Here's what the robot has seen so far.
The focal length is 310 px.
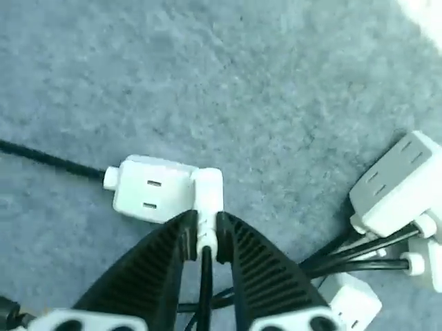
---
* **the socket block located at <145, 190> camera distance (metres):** 0.157
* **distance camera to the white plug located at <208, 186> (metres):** 0.136
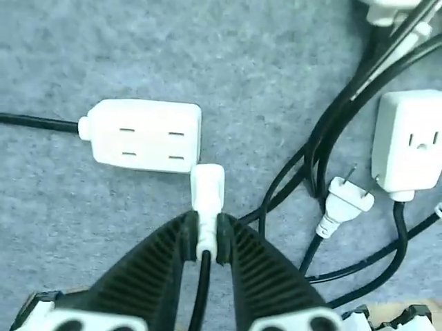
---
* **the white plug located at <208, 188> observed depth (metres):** 0.134
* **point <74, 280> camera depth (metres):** 0.211
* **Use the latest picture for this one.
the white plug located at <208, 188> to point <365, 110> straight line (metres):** 0.093
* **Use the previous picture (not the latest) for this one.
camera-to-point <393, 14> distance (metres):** 0.147
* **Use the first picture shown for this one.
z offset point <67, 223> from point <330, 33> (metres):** 0.036
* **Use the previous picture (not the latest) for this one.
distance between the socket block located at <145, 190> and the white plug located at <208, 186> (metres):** 0.039
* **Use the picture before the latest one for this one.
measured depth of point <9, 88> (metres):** 0.158
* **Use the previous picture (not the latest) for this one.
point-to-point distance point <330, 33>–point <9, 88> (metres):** 0.162
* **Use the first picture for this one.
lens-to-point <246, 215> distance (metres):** 0.184
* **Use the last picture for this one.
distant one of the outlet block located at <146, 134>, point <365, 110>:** point <365, 110>
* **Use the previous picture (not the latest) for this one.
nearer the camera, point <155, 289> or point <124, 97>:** point <155, 289>
